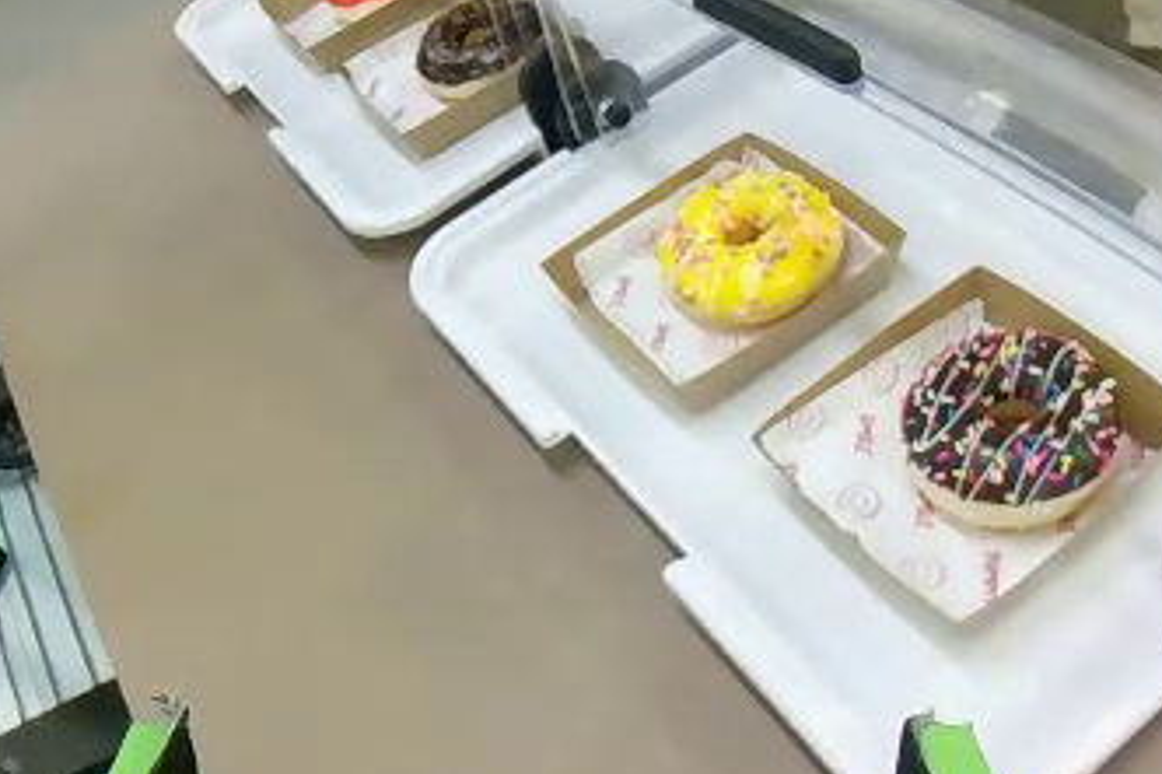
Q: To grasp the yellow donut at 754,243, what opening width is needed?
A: That'd be about 9.2 cm.
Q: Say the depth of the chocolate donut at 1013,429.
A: That's 48.9 cm.
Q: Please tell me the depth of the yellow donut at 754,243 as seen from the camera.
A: About 61.8 cm from the camera.
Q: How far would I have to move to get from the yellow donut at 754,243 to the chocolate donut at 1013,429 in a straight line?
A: Estimated: 17.8 cm.
